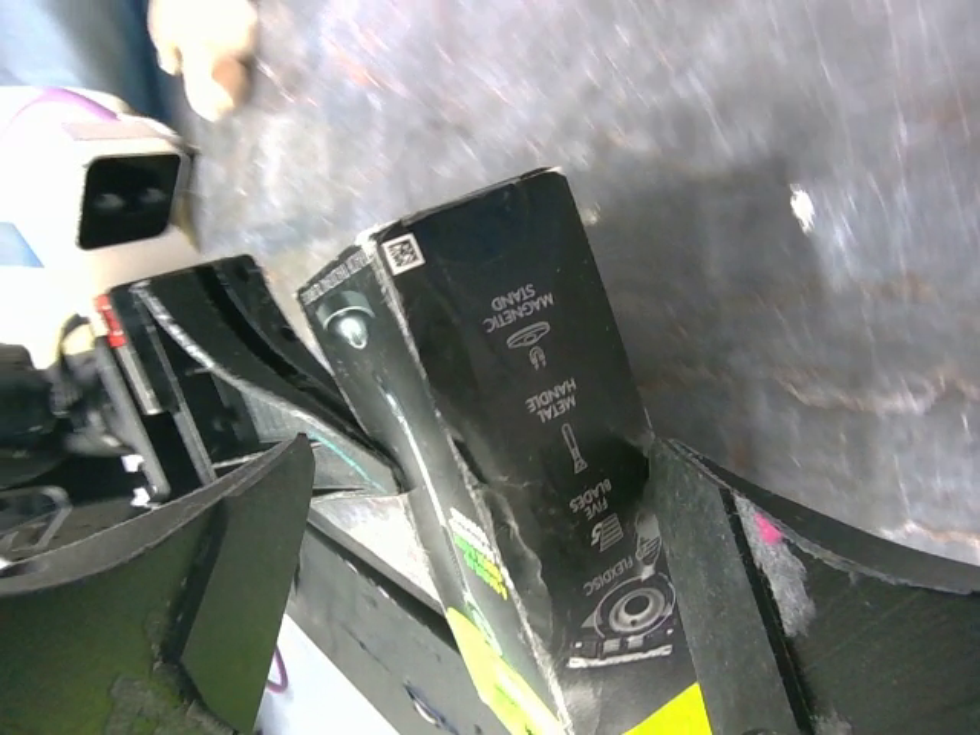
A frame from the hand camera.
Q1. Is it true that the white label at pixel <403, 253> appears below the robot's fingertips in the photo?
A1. No.

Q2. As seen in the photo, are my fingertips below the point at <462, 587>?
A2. No.

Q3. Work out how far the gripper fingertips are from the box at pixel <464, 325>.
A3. Around 34 mm to the box at pixel <464, 325>.

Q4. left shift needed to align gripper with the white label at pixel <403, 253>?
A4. Yes

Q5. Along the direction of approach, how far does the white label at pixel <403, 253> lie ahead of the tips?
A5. That'd be 20 mm.

